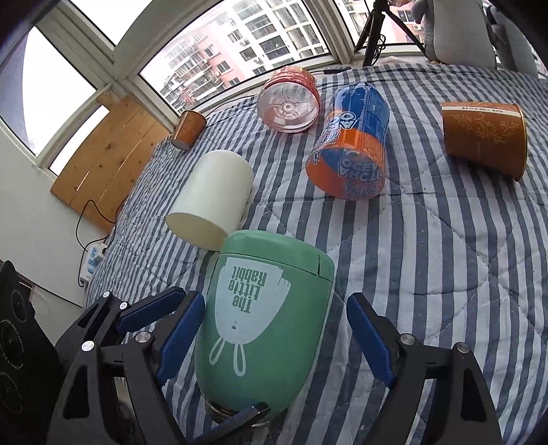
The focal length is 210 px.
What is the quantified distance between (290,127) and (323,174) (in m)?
0.143

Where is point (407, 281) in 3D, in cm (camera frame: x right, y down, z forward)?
(9.3, 3.9, 12.4)

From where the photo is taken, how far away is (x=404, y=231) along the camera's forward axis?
0.472ft

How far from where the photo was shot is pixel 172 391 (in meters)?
0.155

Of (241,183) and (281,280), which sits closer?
(281,280)

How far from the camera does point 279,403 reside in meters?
0.078

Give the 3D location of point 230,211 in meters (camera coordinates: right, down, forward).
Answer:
(-0.041, -0.011, 0.199)

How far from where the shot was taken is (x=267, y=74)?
1.714 ft

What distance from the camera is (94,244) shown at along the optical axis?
0.485 metres

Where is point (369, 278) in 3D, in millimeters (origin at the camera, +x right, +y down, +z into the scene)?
(69, 40, 140)

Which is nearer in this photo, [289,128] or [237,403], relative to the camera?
[237,403]

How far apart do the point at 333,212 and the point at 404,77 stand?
30.0cm

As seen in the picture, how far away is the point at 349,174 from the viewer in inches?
6.10

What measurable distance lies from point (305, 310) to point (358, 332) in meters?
0.030

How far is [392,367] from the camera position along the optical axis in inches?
2.12

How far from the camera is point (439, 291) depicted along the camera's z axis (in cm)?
10.8

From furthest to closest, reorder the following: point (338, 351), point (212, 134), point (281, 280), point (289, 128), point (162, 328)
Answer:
point (212, 134) > point (289, 128) > point (338, 351) > point (281, 280) > point (162, 328)

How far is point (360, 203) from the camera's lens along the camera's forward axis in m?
0.178

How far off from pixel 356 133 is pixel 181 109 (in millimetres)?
832

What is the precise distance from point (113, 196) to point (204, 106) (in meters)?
0.440

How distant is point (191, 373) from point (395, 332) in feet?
0.625

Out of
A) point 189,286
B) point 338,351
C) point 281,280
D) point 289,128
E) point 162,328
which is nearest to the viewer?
point 162,328

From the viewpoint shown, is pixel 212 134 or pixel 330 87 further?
pixel 212 134
